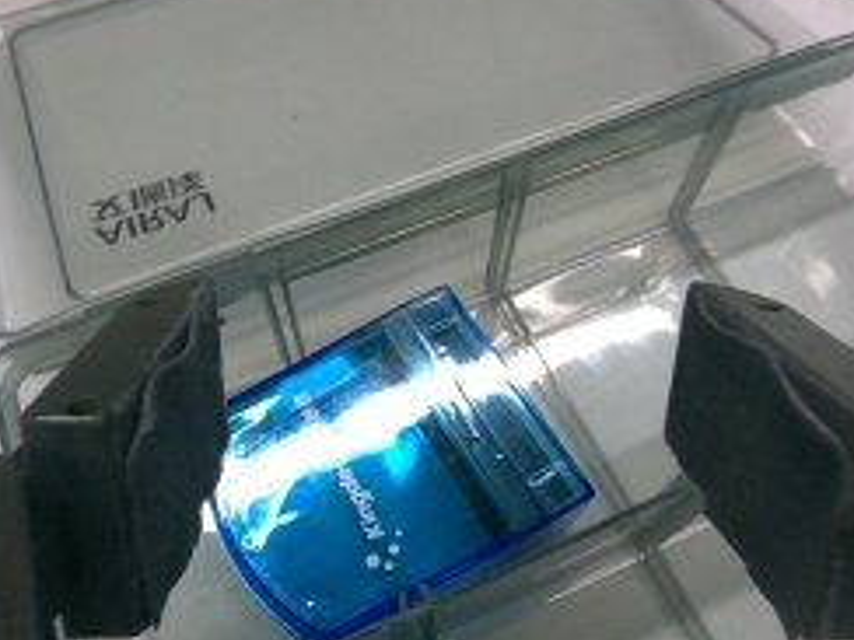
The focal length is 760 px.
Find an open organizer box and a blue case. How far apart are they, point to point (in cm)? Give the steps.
Open organizer box: pixel (775, 173), depth ≈ 19.0 cm
Blue case: pixel (397, 463), depth ≈ 13.4 cm
Difference in the image plane ≈ 11.6 cm
Depth difference = 19.0 − 13.4 = 5.6 cm
Distance = √(difference in the image plane² + depth difference²) = √(11.6² + 5.6²) = 12.9 cm
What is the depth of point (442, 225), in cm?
14.4
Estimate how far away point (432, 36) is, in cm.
21.3
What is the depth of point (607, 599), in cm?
14.5
